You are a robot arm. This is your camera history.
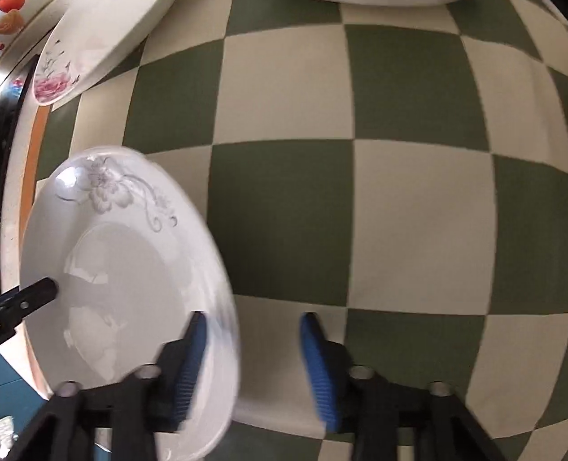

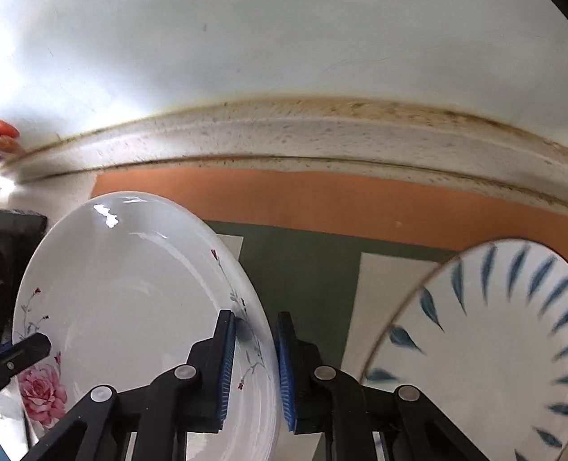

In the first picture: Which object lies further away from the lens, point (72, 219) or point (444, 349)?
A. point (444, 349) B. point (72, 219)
B.
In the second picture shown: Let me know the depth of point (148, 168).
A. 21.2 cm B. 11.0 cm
A.
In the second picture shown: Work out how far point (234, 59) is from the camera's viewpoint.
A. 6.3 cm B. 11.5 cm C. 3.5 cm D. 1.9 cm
B.
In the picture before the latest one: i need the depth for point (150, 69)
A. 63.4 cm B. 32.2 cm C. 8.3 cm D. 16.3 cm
D.
